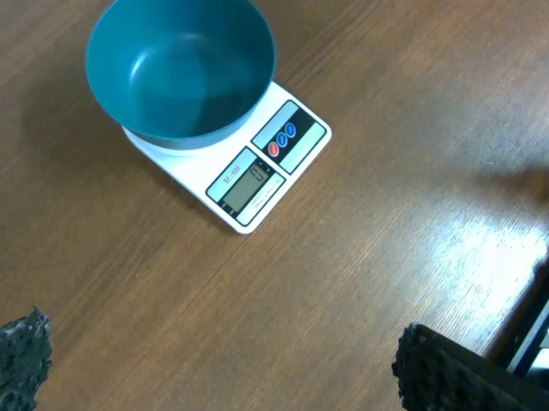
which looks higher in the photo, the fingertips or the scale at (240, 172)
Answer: In the photo, the scale at (240, 172) appears higher than the fingertips.
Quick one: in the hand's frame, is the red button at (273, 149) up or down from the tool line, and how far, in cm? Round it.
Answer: For the arm to point straight at the red button at (273, 149), its up/down shift in the gripper's own frame is 5 cm down.
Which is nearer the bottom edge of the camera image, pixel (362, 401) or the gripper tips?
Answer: Pixel (362, 401) is nearer the bottom of the camera image than the gripper tips.
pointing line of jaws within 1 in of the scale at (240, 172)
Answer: No
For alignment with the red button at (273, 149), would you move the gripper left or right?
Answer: Aligning the TCP with the red button at (273, 149) requires a shift to the right.
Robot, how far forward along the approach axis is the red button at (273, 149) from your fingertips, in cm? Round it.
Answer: The red button at (273, 149) lies ahead of the gripper tips, along the gripper axis, by 31 cm.
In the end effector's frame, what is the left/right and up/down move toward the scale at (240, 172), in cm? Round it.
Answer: To line the gripper up with the scale at (240, 172) in its own frame, it should move 1 cm right and 7 cm down.
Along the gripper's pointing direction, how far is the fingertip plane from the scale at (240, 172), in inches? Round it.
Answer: The fingertips would draw level with the scale at (240, 172) after a forward move of 12 in.
